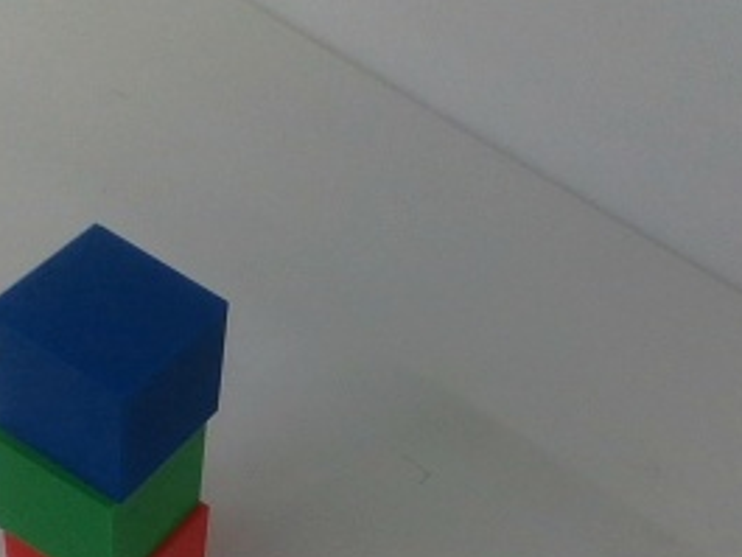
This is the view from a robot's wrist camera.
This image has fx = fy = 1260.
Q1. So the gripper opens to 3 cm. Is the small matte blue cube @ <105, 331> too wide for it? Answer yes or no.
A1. Yes.

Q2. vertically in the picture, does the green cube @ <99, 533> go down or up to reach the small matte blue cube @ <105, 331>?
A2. Up.

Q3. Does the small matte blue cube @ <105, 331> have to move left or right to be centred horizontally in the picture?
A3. Right.

